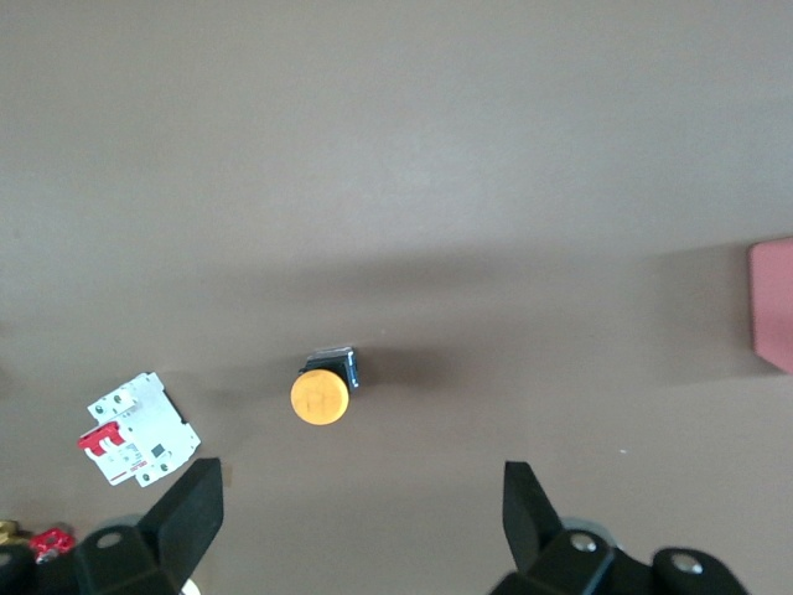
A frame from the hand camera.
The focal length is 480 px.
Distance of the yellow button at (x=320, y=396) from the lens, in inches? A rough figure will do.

13 in

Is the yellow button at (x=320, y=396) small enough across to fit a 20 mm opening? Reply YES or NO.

NO

